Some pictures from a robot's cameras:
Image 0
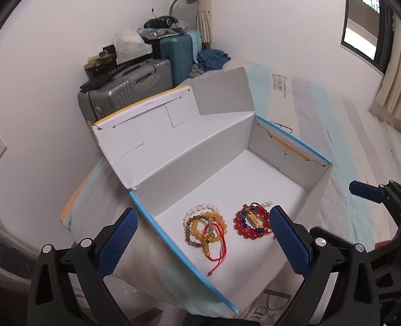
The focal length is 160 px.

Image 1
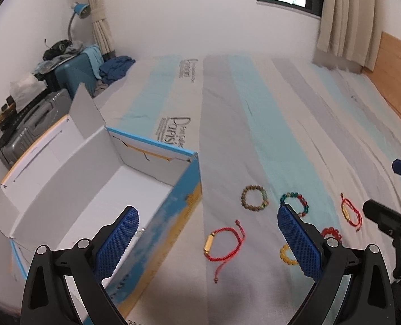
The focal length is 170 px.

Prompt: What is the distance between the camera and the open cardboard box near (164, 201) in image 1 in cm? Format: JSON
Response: {"answer_cm": 20.2}

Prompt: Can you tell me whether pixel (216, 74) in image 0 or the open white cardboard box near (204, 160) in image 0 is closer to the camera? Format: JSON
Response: {"answer": "open white cardboard box near (204, 160) in image 0"}

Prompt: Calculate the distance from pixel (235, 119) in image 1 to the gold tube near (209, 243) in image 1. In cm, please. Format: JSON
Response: {"answer_cm": 39.8}

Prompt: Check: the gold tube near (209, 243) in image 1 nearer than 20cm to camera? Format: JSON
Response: {"answer": false}

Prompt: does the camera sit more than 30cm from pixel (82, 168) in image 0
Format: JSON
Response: {"answer": true}

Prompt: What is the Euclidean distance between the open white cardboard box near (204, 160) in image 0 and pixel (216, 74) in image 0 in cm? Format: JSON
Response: {"answer_cm": 25.9}

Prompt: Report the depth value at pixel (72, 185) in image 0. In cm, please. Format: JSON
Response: {"answer_cm": 65.0}

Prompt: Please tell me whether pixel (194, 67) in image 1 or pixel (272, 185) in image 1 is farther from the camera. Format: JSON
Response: {"answer": "pixel (194, 67) in image 1"}

